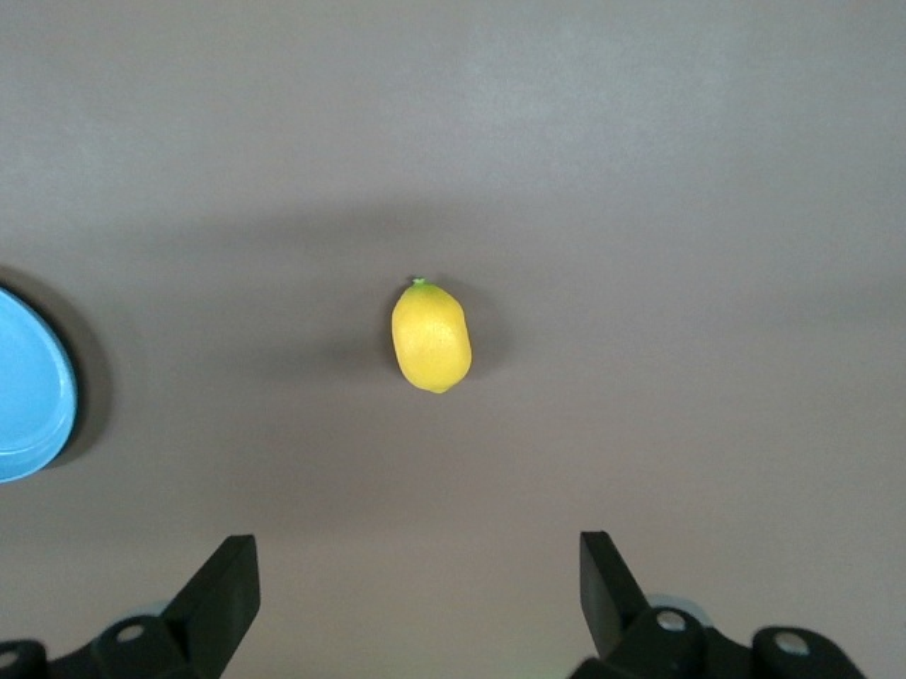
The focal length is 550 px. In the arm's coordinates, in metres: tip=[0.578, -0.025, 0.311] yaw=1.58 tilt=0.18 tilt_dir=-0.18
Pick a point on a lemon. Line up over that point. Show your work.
Lemon: at (432, 347)
Spot straight below the gripper: (450, 317)
Gap right in the picture: about -0.013 m
Gap up in the picture: about -0.020 m
Picture right, in the arm's axes = (cos(yaw), sin(yaw)) = (cos(1.58), sin(1.58)) = (-0.009, 1.000)
Picture up, in the arm's axes = (-sin(yaw), cos(yaw)) = (-1.000, -0.009)
Move = gap right * picture right + gap up * picture up = -0.013 * (-0.009, 1.000) + (-0.020) * (-1.000, -0.009) = (0.020, -0.013) m
New position = tip + move = (0.578, -0.025) + (0.020, -0.013) = (0.598, -0.038) m
Distance to move = sqrt(0.020^2 + (-0.013)^2) = 0.024 m
Lined up already (within 0.02 m)? 0.024 >= 0.02, so no
